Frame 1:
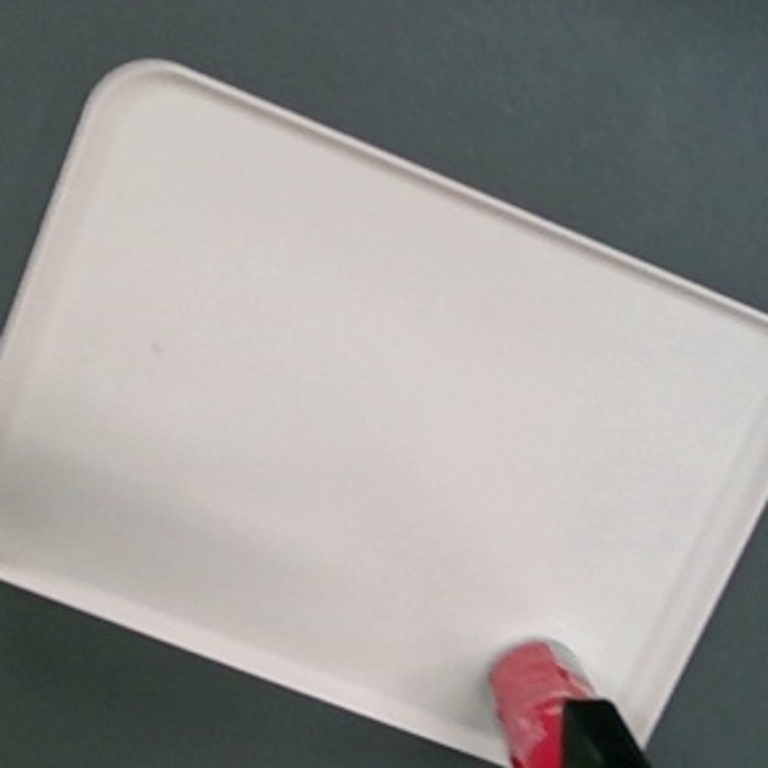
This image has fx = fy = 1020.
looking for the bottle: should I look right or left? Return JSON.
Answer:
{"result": "right"}
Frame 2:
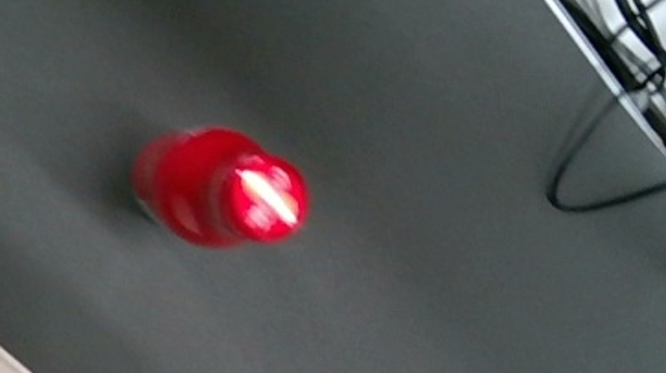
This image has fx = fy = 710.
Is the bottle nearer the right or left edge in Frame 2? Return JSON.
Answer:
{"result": "left"}
